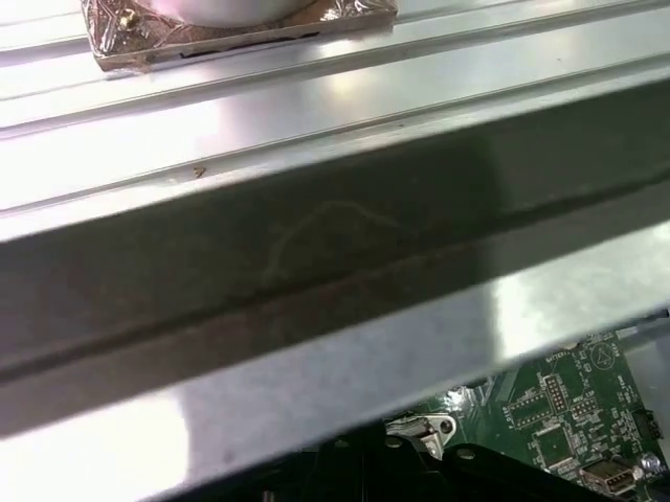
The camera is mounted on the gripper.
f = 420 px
Where along the depth axis is point (182, 39), counting from the camera? No need to be exact. Reply in plain English.
=> It's 0.21 m away.
nearer the camera? point (275, 484) or point (41, 128)
Reply in plain English.
=> point (275, 484)
How far would I have to move to get from point (112, 200) to point (182, 39) in a straight line? No need to be exact. Reply in plain English.
=> roughly 0.09 m
How do point (626, 404) and point (533, 27) compare, which is closer to the camera? Reply in plain English.
=> Point (626, 404) sits closer.
Can you tell how far point (204, 46) is from the camera? No need to be exact. Reply in plain English.
=> Around 0.21 m.
How far does the camera sit from point (112, 200)? No need to be exact. Reply in plain English.
=> About 0.20 m.
Estimate the distance that separates point (626, 404) and point (275, 484). No need to be exact. Reply in plain English.
=> It comes to 0.18 m.
